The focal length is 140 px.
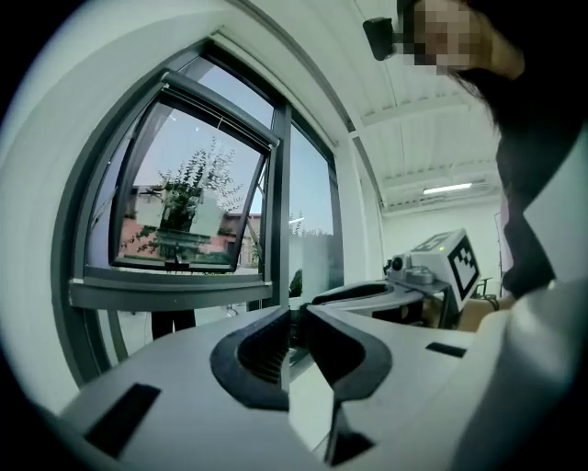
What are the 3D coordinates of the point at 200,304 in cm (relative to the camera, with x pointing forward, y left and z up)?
(38.4, 31.9, -23.0)

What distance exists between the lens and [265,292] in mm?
599

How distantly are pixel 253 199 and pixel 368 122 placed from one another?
5.491 ft

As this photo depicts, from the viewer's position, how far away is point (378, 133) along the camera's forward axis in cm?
150.1

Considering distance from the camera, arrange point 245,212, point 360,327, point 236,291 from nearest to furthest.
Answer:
point 360,327 < point 236,291 < point 245,212

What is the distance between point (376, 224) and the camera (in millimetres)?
1980

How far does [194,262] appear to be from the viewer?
1.368ft

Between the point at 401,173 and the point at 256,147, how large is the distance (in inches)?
115.19

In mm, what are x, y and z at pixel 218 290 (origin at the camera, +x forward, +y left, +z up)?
(439, 277, -192)

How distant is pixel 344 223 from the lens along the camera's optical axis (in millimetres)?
1301

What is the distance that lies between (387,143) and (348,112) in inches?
38.08

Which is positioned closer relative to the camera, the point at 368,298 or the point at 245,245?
the point at 368,298

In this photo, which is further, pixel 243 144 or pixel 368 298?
pixel 243 144

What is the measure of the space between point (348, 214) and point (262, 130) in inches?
40.17

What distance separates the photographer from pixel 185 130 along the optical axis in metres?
0.38

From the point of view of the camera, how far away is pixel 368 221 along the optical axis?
2044 mm

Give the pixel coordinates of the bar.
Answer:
[170,293]

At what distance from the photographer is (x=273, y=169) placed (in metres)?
0.72
